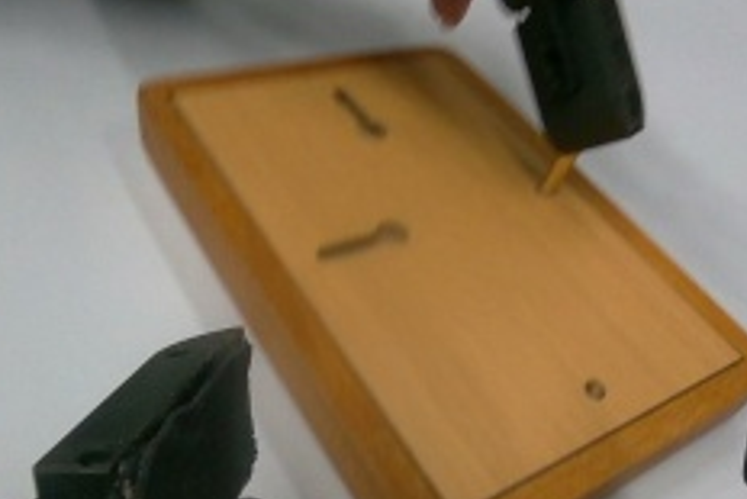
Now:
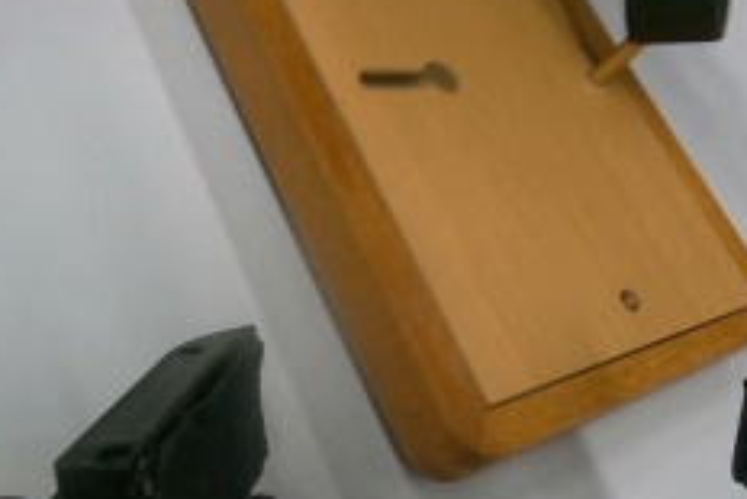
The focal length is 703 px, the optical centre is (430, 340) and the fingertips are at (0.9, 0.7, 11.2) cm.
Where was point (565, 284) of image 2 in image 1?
[525, 389]
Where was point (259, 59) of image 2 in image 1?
[233, 261]
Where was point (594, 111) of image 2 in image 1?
[546, 223]
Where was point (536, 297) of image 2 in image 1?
[496, 408]
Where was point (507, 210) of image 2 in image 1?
[463, 335]
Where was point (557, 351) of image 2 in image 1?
[521, 453]
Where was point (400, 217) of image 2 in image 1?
[361, 367]
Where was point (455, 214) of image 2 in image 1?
[414, 350]
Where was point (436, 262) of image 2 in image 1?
[398, 397]
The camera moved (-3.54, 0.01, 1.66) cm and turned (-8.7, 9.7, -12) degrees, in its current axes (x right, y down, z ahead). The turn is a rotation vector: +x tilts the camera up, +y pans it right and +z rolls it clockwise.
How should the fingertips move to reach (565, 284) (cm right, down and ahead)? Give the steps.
Same point in image 1: (525, 389)
Lens distortion: small
Without the rotation = (525, 389) rotated by (8.7, -9.7, 12) degrees = (405, 289)
Shift in x = 405 − 565 = -160 px
Pixels from centre = 405 − 430 = -25 px
Depth = (focal length × move right − pixels from centre × move ahead) / shift = (703 × (-3.54) − (-25) × 1.66) / (-160) = (-2488.62 − (-41.5)) / (-160) = -2447.12 / (-160) = 15.3 cm
Right of the camera = (x − centre x) × depth / focal length = (565 − 430) × 15.3 / 703 = 2.9 cm
Down from the camera = (y − centre y) × depth / focal length = (284 − 340) × 15.3 / 703 = -1.2 cm
Offset = (right, down, depth) − fingertips = (2.9, -1.2, 15.3) − (0.9, 0.7, 11.2) = (2.0, -1.9, 4.1) cm
Is that point where the fingertips would close? no
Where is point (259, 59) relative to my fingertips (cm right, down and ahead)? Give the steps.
Same point in image 1: (233, 261)
Lens distortion: small
Without the rotation = (233, 261) rotated by (8.7, -9.7, 12) degrees = (123, 85)
Shift in x = 123 − 259 = -136 px
Pixels from centre = 123 − 430 = -307 px
Depth = (focal length × move right − pixels from centre × move ahead) / shift = (703 × (-3.54) − (-307) × 1.66) / (-136) = (-2488.62 − (-509.62)) / (-136) = -1979 / (-136) = 14.6 cm
Right of the camera = (x − centre x) × depth / focal length = (259 − 430) × 14.6 / 703 = -3.6 cm
Down from the camera = (y − centre y) × depth / focal length = (59 − 340) × 14.6 / 703 = -5.8 cm
Offset = (right, down, depth) − fingertips = (-3.6, -5.8, 14.6) − (0.9, 0.7, 11.2) = (-4.5, -6.5, 3.4) cm
Is that point where the fingertips would close? no
